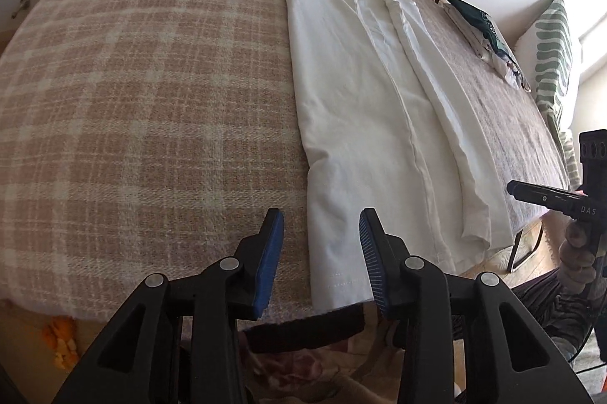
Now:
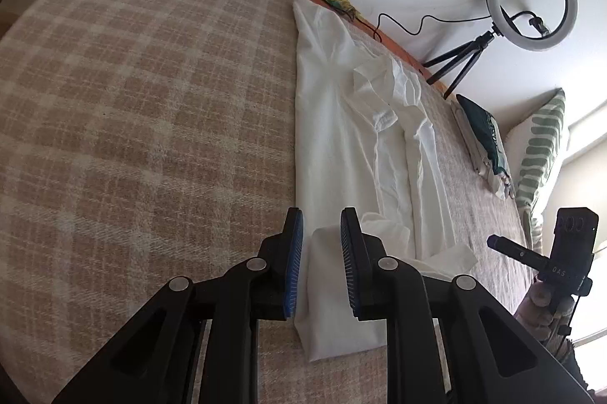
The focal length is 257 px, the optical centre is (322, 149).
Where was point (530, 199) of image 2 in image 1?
[550, 103]
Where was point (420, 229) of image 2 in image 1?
[412, 59]
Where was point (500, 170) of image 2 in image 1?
[503, 54]
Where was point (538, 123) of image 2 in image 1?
[543, 28]
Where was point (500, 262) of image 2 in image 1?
[525, 139]
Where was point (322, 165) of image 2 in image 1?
[306, 3]
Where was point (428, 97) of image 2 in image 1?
out of view
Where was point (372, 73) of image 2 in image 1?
out of view
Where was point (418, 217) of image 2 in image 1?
[408, 52]
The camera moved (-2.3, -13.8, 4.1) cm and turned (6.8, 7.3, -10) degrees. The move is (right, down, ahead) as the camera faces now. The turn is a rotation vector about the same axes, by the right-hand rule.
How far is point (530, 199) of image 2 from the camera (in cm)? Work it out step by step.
Same point in image 1: (550, 103)
Lens distortion: too large to triangulate
Depth ≈ 72.4 cm
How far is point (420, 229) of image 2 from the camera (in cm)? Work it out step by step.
Same point in image 1: (412, 59)
Lens distortion: too large to triangulate
Depth ≈ 24.8 cm
